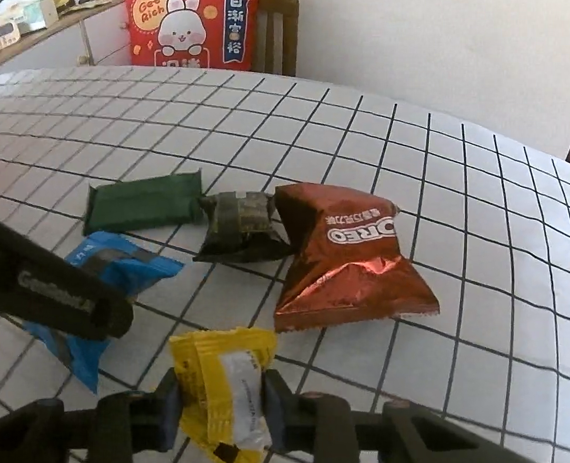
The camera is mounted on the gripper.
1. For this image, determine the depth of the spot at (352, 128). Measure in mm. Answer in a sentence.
Looking through the camera, the spot at (352, 128) is about 357 millimeters away.
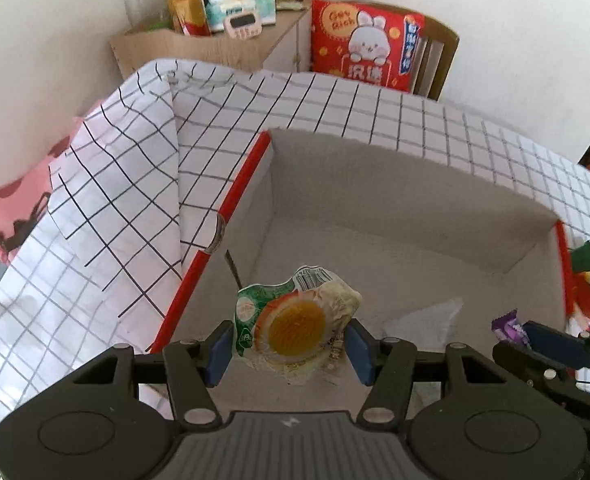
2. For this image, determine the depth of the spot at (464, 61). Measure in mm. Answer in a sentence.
Looking through the camera, the spot at (464, 61) is about 819 millimeters away.
